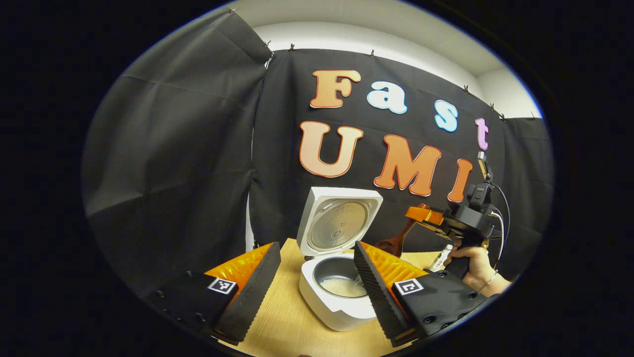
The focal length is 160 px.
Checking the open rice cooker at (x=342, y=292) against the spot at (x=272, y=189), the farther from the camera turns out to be the spot at (x=272, y=189).
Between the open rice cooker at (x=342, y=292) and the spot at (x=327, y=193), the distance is 37 cm.
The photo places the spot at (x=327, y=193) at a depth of 34 cm.
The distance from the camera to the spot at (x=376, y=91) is 72 cm.
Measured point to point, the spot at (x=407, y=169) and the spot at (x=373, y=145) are 23 cm apart.
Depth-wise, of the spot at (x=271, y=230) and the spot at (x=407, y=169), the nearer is the spot at (x=407, y=169).
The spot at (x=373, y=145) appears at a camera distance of 76 cm.
